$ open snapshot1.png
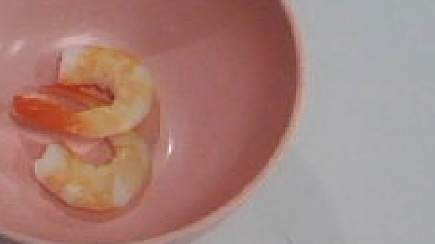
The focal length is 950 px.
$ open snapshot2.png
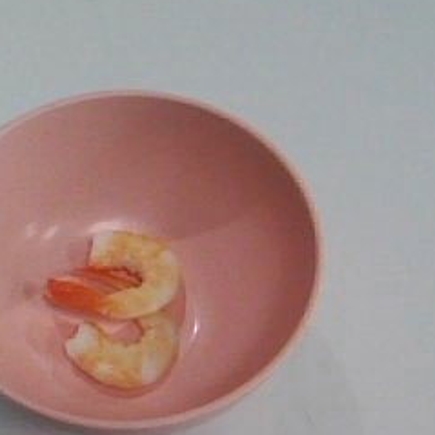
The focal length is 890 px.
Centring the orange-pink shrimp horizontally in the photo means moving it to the right.
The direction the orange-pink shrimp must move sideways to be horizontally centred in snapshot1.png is right.
